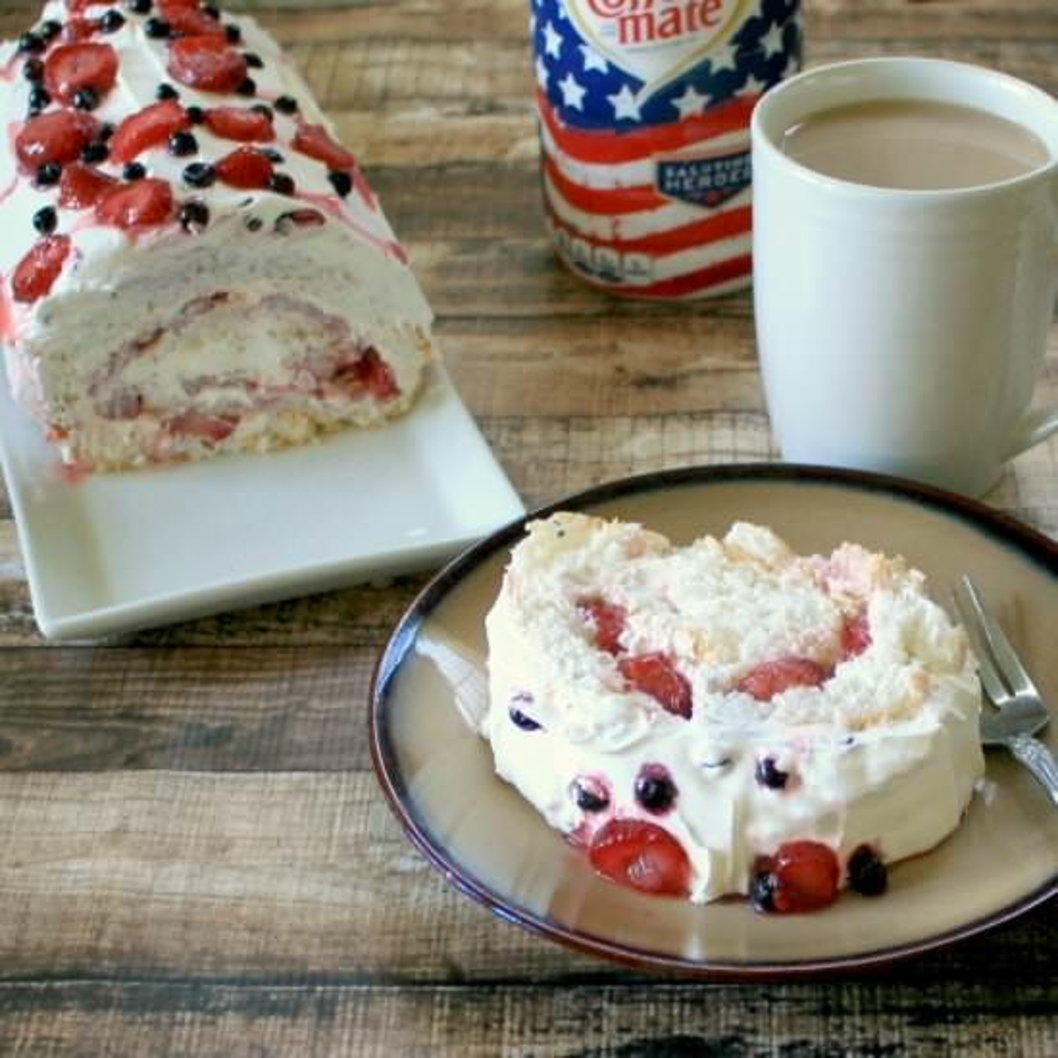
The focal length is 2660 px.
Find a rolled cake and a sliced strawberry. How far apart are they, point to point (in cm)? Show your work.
Rolled cake: at (728, 710), depth: about 66.1 cm
Sliced strawberry: at (641, 856), depth: about 66.1 cm
Offset in the image plane: about 4.2 cm
Depth offset = 66.1 - 66.1 = 0.0 cm
Straight-line distance = sqrt(offset in the image plane^2 + depth offset^2) = sqrt(4.2^2 + 0.0^2) = 4.2 cm
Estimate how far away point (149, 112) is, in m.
0.924
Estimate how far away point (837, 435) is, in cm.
81.9
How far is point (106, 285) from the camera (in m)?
0.888
